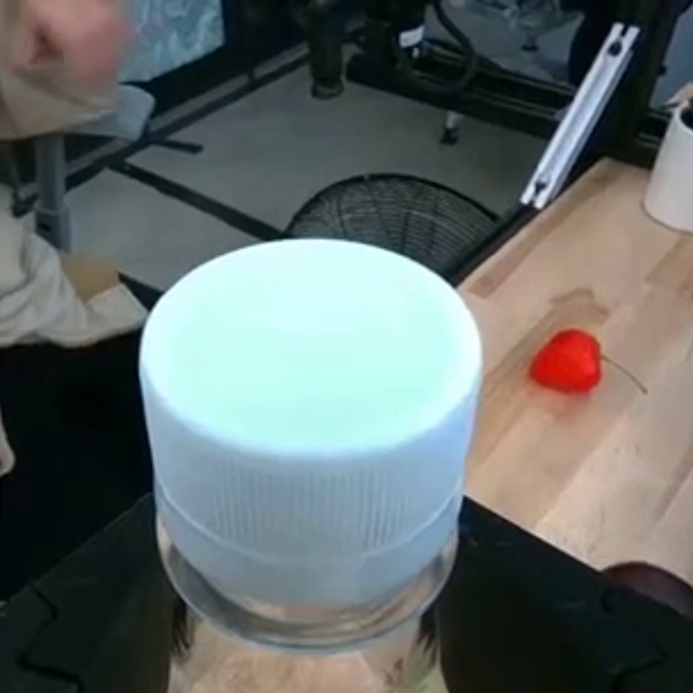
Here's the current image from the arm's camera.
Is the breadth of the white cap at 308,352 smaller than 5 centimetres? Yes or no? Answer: yes
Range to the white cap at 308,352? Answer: 6 centimetres
